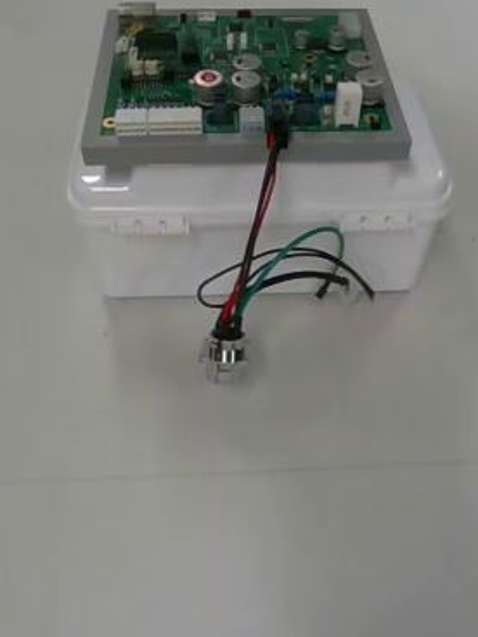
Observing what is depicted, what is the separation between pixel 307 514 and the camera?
1.339 ft

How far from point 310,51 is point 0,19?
0.476m

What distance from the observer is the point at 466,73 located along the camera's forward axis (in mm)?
703

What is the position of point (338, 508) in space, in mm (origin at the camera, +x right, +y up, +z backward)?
(59, -112, -410)

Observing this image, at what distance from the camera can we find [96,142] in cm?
39.4

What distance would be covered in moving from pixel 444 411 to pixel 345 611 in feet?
0.474

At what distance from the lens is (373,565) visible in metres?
0.390

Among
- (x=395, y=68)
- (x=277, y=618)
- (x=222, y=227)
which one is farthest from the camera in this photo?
(x=395, y=68)

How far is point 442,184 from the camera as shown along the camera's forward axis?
429mm

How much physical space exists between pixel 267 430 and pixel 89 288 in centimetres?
17.6

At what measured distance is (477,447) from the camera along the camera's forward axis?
1.420 feet

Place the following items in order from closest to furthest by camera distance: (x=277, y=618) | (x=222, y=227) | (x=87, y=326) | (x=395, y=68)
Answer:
(x=277, y=618), (x=222, y=227), (x=87, y=326), (x=395, y=68)

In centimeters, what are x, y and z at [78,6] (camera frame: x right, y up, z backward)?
(-18.9, 36.9, -78.3)

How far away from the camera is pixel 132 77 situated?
431 mm

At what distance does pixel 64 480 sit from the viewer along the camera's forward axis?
42.3 centimetres

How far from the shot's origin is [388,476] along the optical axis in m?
0.421

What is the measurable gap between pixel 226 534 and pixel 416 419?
0.468ft

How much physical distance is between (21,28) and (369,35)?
45.7cm

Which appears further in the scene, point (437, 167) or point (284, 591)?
point (437, 167)

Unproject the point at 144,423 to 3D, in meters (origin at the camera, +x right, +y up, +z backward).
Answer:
(-0.060, -0.066, -0.446)

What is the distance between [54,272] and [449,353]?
0.299m

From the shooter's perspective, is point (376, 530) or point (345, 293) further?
point (345, 293)

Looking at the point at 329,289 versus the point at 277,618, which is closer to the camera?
the point at 277,618
